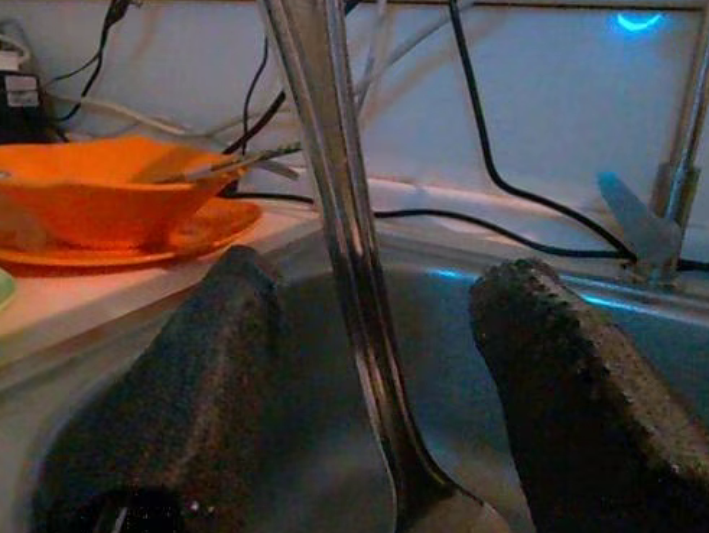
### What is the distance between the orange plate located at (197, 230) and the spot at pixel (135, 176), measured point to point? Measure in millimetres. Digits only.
96

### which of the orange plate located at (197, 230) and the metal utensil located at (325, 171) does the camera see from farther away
orange plate

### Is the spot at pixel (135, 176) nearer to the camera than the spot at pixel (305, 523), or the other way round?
spot at pixel (305, 523)

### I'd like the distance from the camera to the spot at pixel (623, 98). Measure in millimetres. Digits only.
438

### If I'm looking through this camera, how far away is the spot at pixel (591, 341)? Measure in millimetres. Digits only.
73

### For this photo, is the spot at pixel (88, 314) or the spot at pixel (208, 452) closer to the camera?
spot at pixel (208, 452)

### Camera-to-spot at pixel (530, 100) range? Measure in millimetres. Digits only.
466

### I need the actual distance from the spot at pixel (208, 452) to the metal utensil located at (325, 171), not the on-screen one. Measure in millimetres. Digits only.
41

